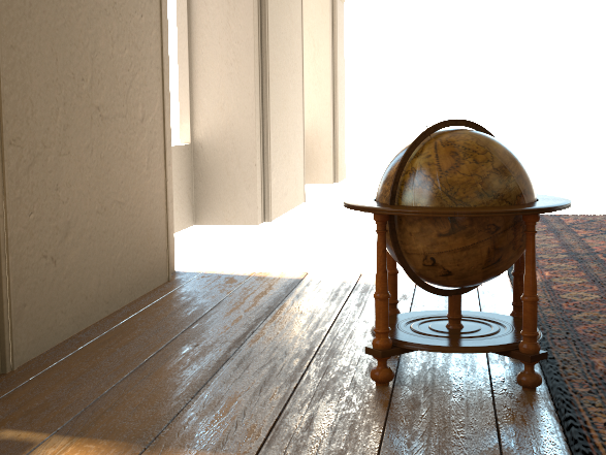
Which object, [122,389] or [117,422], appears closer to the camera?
[117,422]

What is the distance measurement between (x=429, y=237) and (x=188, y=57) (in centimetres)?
825

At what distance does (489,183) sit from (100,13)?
3.39 meters

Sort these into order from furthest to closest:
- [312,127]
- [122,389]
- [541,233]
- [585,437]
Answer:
[312,127] → [541,233] → [122,389] → [585,437]

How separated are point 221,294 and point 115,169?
142 cm

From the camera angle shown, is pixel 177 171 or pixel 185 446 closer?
pixel 185 446

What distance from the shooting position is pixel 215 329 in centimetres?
640

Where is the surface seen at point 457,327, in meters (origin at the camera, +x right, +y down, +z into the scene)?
(0.89, 0.58, 5.29)

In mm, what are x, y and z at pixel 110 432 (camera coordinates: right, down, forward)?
(-902, 964, 4306)

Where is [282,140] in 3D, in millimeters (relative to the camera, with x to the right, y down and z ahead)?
(-317, -1327, 13965)

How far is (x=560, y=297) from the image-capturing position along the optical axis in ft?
23.7

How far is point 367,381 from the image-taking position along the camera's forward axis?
512 centimetres

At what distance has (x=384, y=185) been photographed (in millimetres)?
5122

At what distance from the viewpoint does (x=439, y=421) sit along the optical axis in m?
4.42

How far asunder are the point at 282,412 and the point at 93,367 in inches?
55.6

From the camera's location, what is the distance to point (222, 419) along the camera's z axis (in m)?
4.48

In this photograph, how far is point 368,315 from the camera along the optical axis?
6.83 metres

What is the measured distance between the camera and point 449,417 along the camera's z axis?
447 cm

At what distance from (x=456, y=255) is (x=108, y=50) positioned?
339 centimetres

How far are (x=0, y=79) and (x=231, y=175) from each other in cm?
747

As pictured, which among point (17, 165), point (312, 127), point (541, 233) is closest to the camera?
point (17, 165)

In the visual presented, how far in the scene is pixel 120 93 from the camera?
7134 mm

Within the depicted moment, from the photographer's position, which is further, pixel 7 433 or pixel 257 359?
pixel 257 359
